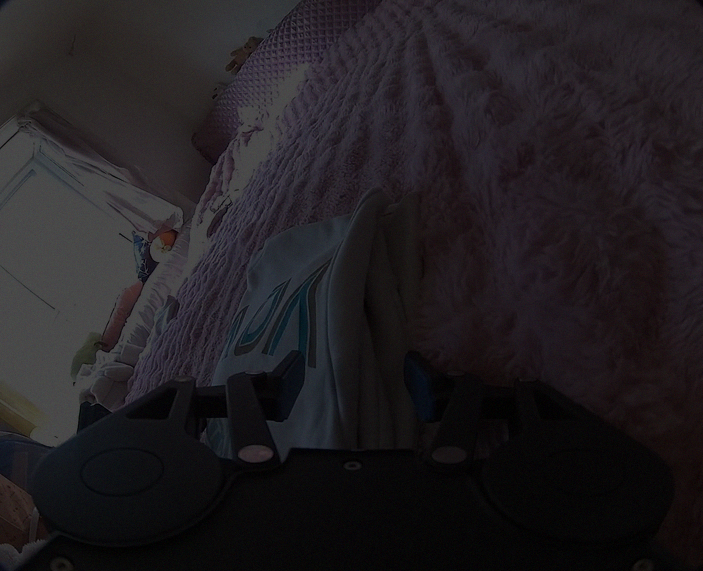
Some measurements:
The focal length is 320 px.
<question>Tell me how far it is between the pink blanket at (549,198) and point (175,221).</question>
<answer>6.7 feet.</answer>
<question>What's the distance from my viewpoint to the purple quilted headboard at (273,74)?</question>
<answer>5.5 feet.</answer>
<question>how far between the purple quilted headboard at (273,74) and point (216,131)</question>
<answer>2.0 feet.</answer>
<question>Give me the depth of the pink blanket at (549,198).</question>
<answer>0.4 feet.</answer>
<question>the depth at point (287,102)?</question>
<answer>5.2 feet.</answer>
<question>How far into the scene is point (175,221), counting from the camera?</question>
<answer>5.7 feet.</answer>
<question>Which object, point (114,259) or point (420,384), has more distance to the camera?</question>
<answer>Point (114,259).</answer>
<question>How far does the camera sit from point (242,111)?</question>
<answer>6.2 feet.</answer>
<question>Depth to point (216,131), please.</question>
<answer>6.6 feet.</answer>
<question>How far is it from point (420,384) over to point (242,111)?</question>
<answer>7.4 feet.</answer>
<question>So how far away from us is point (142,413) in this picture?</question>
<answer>0.2 feet.</answer>
